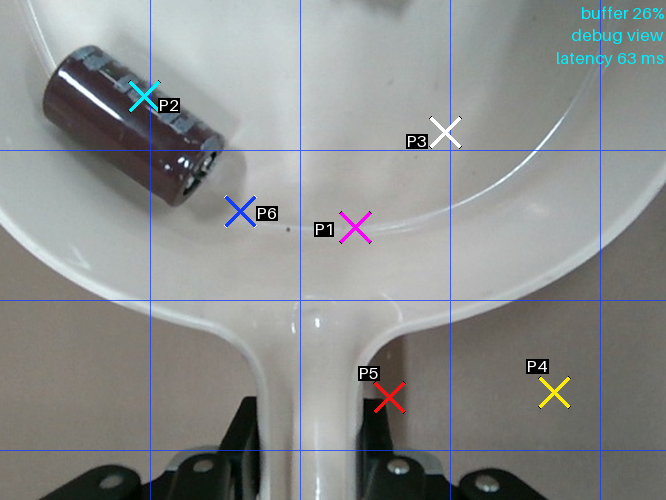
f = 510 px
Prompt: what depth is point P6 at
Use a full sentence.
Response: The camera is separated from point P6 by 18.3 cm.

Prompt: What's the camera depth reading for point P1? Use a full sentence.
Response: From the viewpoint of this photo, point P1 is 18.1 cm away.

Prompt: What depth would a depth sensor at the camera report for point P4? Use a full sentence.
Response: From the lens, point P4 is about 19.1 cm away.

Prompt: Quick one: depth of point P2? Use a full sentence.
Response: Measured from the camera, point P2 is 16.2 cm away.

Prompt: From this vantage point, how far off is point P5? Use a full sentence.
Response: The distance from the camera to point P5 is 20.3 cm.

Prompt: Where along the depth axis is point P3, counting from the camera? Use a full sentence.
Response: The distance between the lens and point P3 is 17.2 cm.

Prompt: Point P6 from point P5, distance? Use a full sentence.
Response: The distance separating point P6 and point P5 is roughly 9.4 cm.

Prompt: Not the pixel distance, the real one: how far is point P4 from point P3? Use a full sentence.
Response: The estimated distance from point P3 to point P4 is 10.7 cm.

